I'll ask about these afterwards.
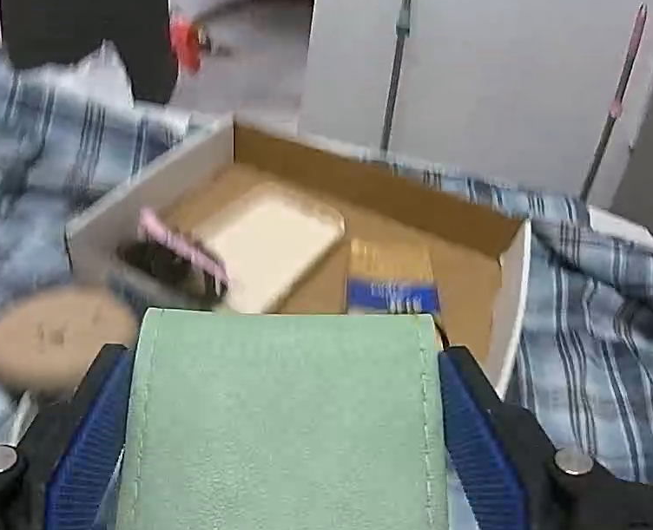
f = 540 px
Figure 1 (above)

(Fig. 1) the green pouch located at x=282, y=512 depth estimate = 95 mm
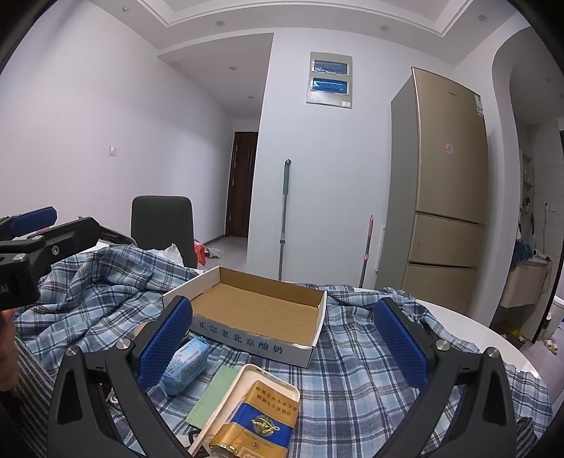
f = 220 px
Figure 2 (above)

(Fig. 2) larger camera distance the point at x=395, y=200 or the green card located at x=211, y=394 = the point at x=395, y=200
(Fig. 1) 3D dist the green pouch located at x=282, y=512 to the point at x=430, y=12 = 1345 mm
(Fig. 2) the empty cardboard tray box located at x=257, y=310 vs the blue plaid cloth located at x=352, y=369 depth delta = 142 mm
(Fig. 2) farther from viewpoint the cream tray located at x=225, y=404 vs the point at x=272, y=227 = the point at x=272, y=227
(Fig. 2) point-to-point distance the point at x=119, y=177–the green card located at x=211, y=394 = 2032 mm
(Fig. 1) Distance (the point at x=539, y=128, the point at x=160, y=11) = 992 mm
